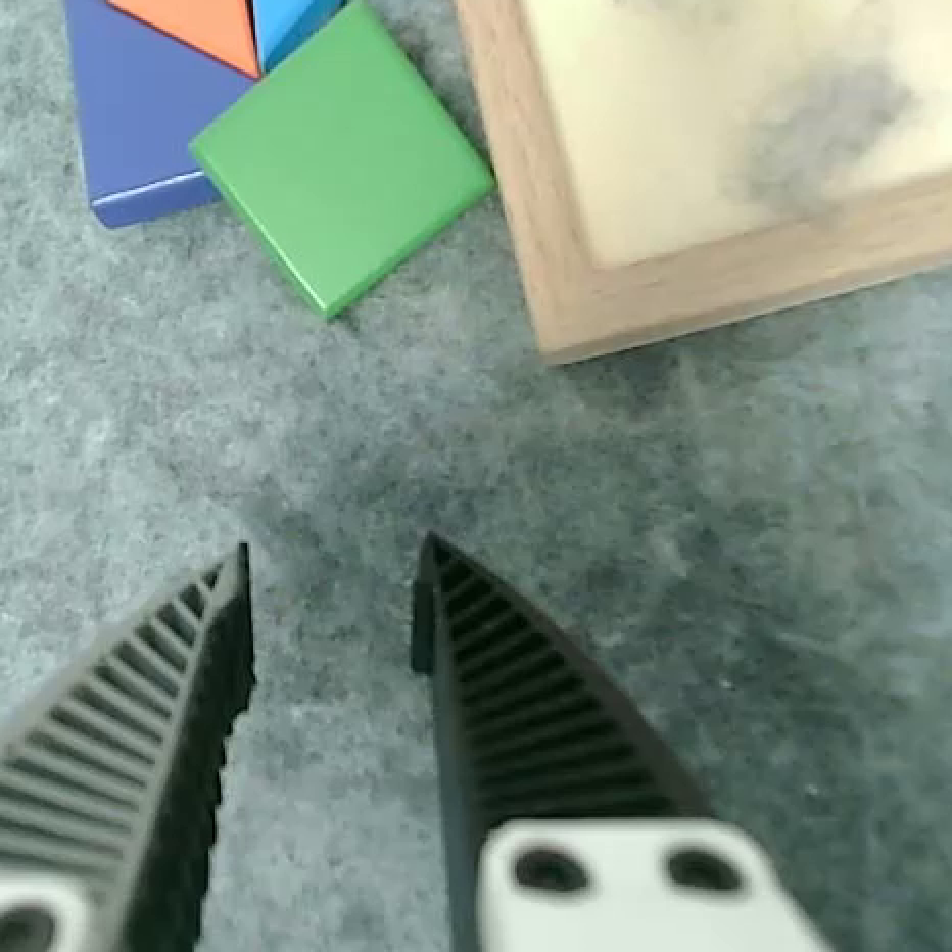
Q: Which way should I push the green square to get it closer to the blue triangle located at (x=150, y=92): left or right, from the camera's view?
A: left
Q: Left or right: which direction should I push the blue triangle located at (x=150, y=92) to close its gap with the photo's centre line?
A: right
